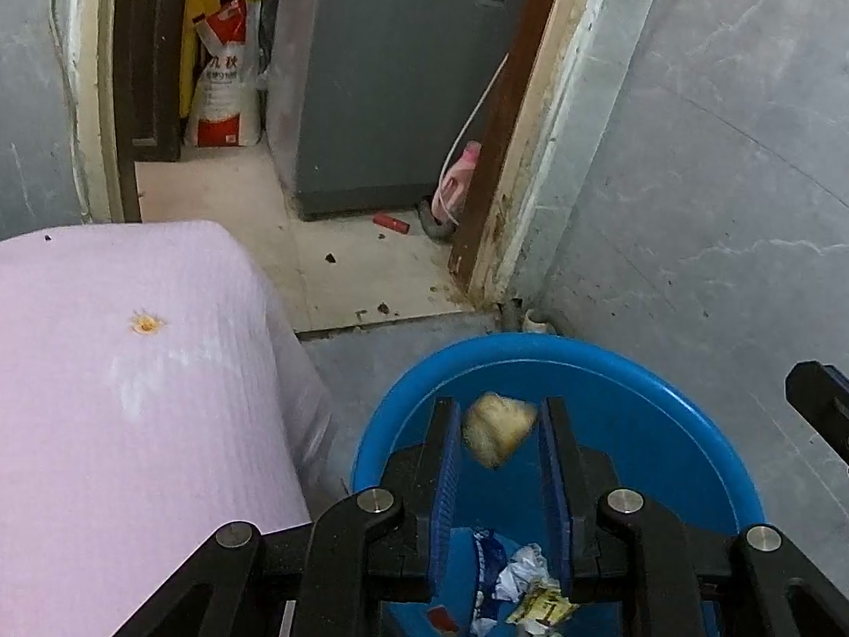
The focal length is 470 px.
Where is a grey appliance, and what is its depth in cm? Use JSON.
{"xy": [393, 39], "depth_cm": 87.2}
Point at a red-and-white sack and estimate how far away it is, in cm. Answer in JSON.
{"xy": [223, 84], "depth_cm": 114.3}
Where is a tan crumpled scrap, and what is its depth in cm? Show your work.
Position in the image: (498, 429)
Endpoints: (472, 452), (517, 400)
Apparent span = √((517 − 472)² + (452 − 400)²) = 69 px
Real span ≈ 1.9 cm
Distance from the camera = focal length × real span ÷ apparent span = 470 × 1.9 ÷ 69 = 12.9 cm
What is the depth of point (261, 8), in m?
1.12
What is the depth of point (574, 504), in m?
0.08
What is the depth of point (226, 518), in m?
0.11
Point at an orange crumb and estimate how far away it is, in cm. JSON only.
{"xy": [145, 322], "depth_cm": 14.4}
